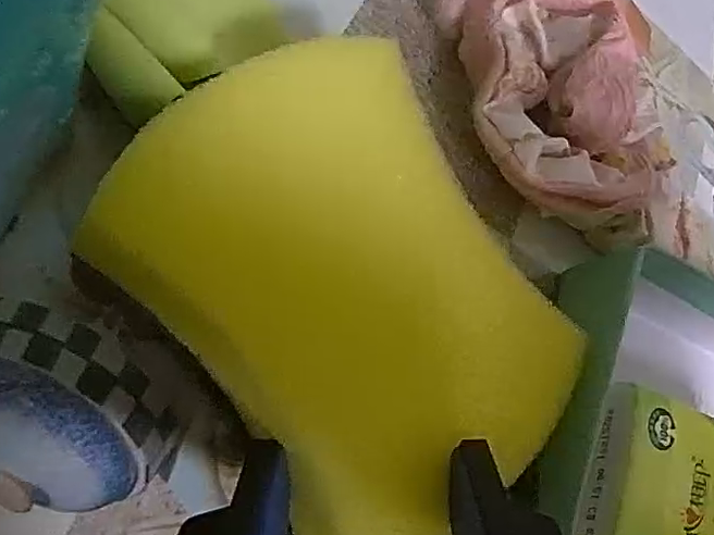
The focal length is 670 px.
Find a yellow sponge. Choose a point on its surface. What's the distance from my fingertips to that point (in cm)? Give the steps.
Where the fingertips would meet: pixel (360, 462), depth ≈ 13.1 cm
Yellow sponge: pixel (333, 294), depth ≈ 11.9 cm
Ahead = object depth − fingertip depth = 11.9 − 13.1 = -1.2 cm
Right of the fingertips ≈ -0.5 cm
Down from the fingertips ≈ -3.4 cm
Total distance = √(ahead² + right² + down²) = √((-1.2)² + (-0.5)² + (-3.4)²) = 3.6 cm
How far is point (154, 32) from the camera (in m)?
0.129
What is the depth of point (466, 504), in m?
0.103
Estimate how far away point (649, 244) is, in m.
0.154
